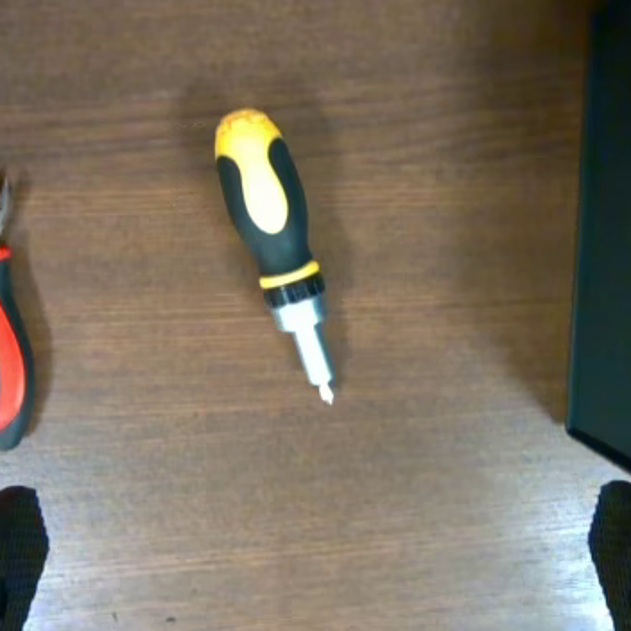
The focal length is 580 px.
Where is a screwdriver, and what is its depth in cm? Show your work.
Position in the image: (259, 176)
Endpoints: (235, 111), (332, 400)
Apparent span = sqrt((332 - 235)**2 + (400 - 111)**2) = 305 px
True span ~ 12.1 cm
Distance from the camera = focal length * true span / apparent span = 580 * 12.1 / 305 = 23.0 cm
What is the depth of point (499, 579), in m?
0.262
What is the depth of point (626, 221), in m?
0.216
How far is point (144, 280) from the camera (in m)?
0.244
